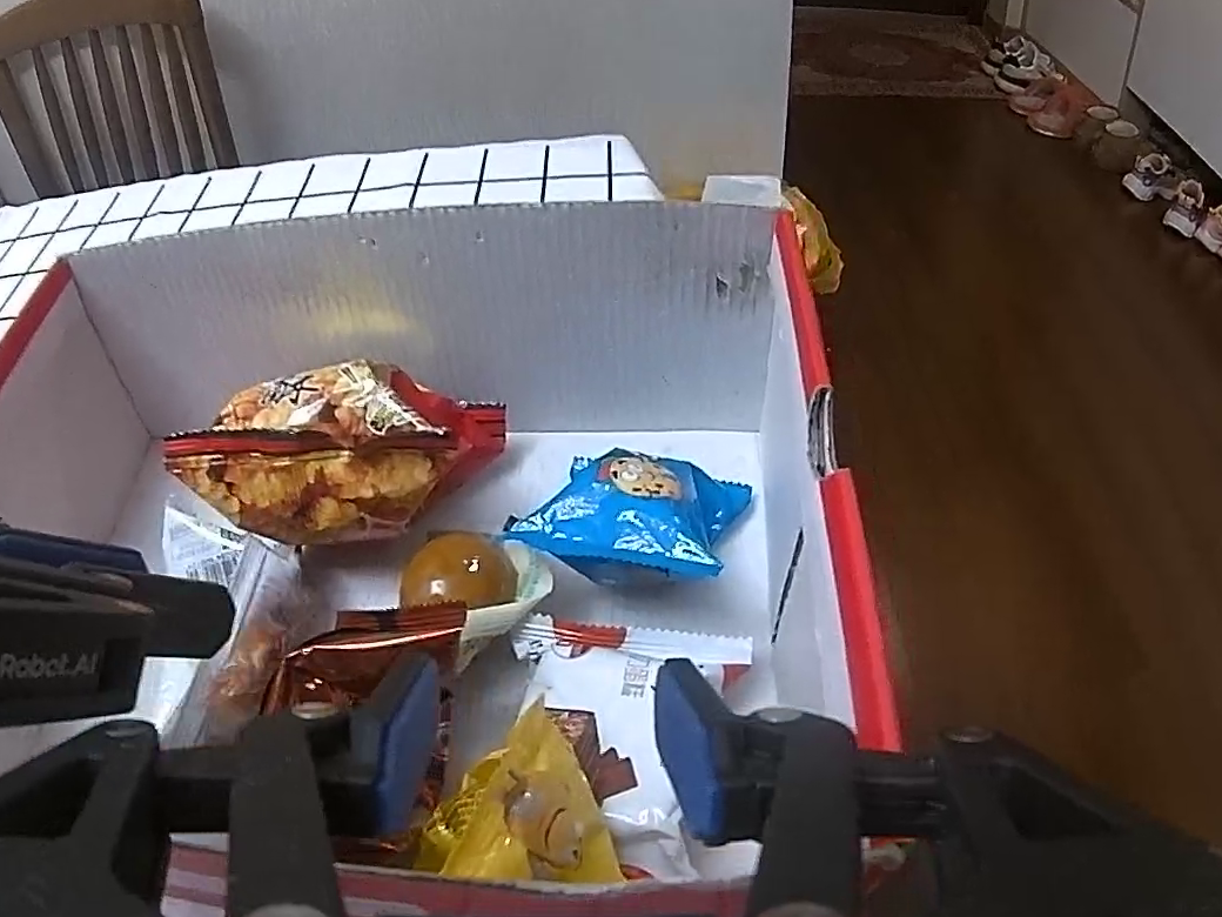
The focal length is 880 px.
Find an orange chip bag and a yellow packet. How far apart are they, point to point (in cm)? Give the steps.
Orange chip bag: pixel (334, 453), depth ≈ 27.4 cm
Yellow packet: pixel (523, 814), depth ≈ 19.9 cm
Difference in the image plane ≈ 10.8 cm
Depth difference = 27.4 - 19.9 = 7.5 cm
Distance = √(difference in the image plane² + depth difference²) = √(10.8² + 7.5²) = 13.1 cm
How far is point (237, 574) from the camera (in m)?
0.283
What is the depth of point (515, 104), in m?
1.181
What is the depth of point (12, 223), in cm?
54.4
